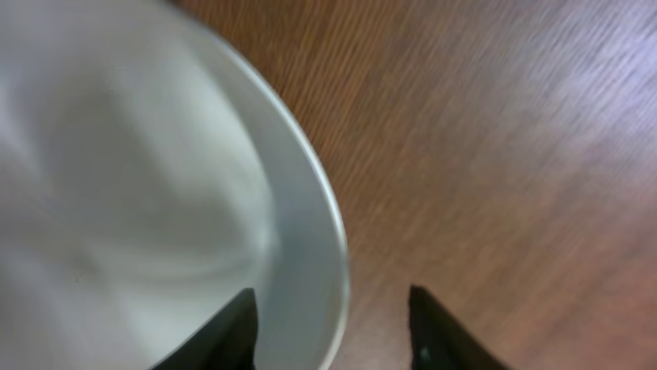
Q: What's the camera's distance to the spot at pixel (x=489, y=160)?
A: That's 14 centimetres.
Q: What's the camera depth reading for the spot at pixel (x=257, y=23)?
A: The depth is 13 centimetres.
Q: Please compare the spot at pixel (x=182, y=239) and the spot at pixel (x=345, y=131) and say which is nearer to the camera.
A: The closer one is the spot at pixel (x=345, y=131).
Q: dist the spot at pixel (x=345, y=131) to the spot at pixel (x=26, y=136)?
A: Around 14 centimetres, point to point.
Q: Let me know the depth of the spot at pixel (x=209, y=79).
A: 13 centimetres, roughly.
Q: From the camera, how far is the spot at pixel (x=311, y=195)?
A: Close to 15 centimetres.
Q: Estimate the real-world distance between the spot at pixel (x=311, y=195) and the spot at pixel (x=182, y=239).
A: Looks like 7 centimetres.
